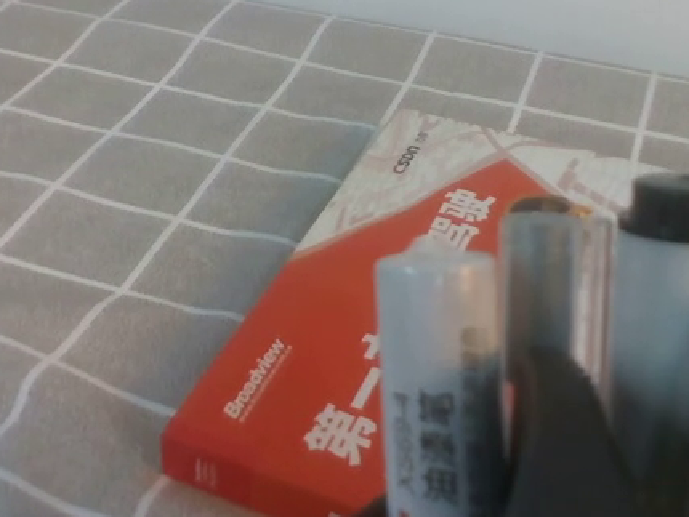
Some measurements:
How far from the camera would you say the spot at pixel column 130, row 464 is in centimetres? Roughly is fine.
~26 cm
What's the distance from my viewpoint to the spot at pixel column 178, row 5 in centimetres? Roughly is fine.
~46 cm
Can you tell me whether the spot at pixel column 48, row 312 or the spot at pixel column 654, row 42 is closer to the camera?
the spot at pixel column 48, row 312
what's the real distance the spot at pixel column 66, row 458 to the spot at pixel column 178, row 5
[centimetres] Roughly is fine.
~27 cm
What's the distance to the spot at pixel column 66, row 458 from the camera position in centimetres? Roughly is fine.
~26 cm
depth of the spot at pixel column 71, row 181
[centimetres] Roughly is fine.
~35 cm
